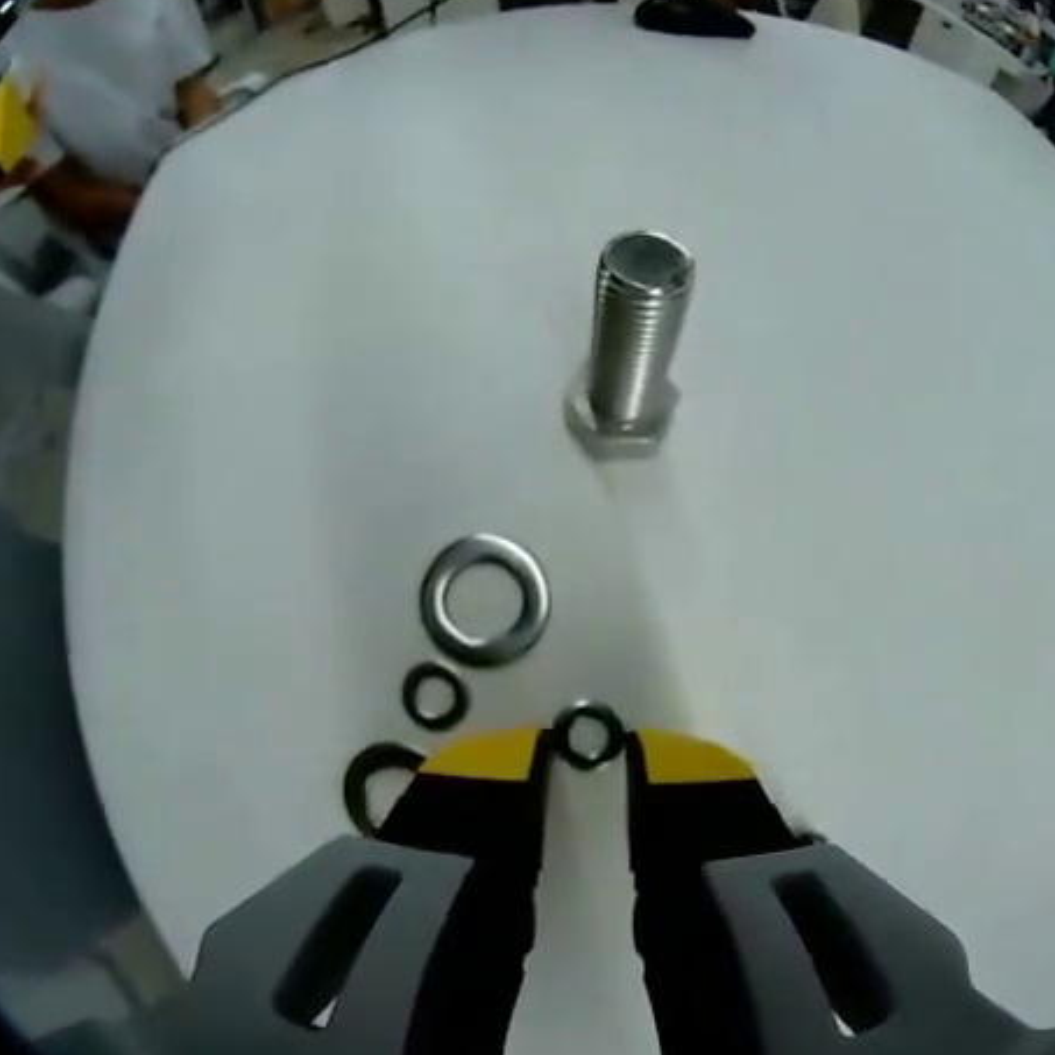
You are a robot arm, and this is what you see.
[request] Give the depth of the bolt relative to the camera. I need it in inches. Digits only.
[reply] 3.6
[request] Grasp planning: width of the bolt in inches? Digits only.
[reply] 0.7
